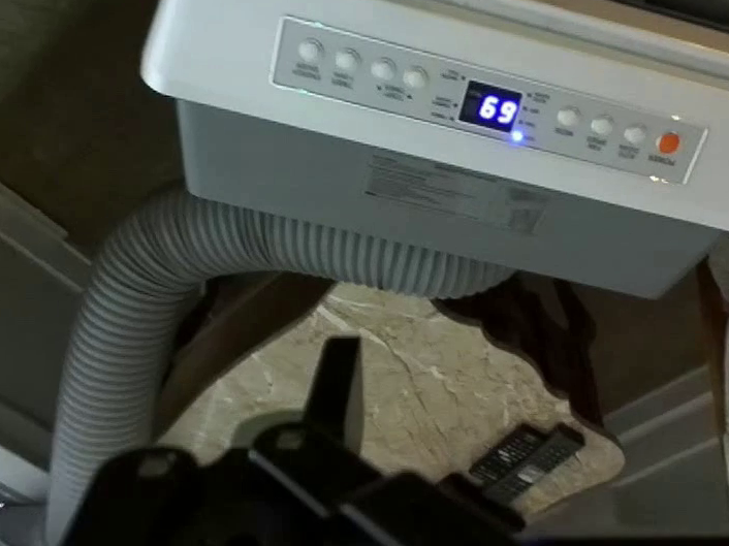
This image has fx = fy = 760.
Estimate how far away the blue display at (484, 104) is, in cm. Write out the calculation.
Real size: about 3.9 cm
Opposite edges: (464, 99), (517, 114)
Size in pixels = sqrt((517 - 464)^2 + (114 - 99)^2) = 55 px
Distance = focal length * real size / size in pixels = 760 * 3.9 / 55 = 53.9 cm
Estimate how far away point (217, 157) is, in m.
0.610
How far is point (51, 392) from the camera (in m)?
1.452
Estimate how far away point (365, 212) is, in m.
0.642
